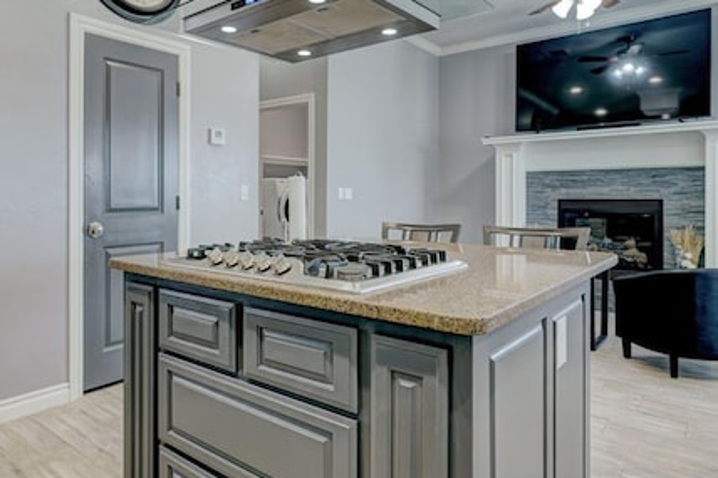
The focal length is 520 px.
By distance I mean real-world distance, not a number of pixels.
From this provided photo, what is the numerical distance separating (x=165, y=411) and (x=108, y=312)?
5.14ft

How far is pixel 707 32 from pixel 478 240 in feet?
9.45

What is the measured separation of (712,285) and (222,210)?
119 inches

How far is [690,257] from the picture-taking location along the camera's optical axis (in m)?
4.72

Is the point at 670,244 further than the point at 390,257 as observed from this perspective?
Yes

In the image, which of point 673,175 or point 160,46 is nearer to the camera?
point 160,46

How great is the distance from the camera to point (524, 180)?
5.69 m

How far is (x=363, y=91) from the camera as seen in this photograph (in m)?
5.04

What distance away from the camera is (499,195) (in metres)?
5.78

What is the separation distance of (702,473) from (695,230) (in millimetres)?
3217

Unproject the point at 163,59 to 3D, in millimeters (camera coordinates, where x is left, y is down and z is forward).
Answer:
(1199, -1098, 3029)

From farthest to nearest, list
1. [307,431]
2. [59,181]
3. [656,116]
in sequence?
[656,116], [59,181], [307,431]

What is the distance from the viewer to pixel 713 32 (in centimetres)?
480

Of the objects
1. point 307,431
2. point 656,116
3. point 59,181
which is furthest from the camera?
point 656,116

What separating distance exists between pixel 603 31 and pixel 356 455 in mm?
5274

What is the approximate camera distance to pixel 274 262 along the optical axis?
51.4 inches

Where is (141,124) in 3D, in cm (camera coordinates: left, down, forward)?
(129, -68, 294)

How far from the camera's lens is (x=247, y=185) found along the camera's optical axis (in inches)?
144

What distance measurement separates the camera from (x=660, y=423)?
2721mm

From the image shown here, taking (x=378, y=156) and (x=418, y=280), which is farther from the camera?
(x=378, y=156)

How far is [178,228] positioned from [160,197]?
0.24 meters

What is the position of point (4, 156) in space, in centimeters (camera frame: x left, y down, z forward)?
(172, -40, 236)

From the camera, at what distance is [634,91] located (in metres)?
4.97
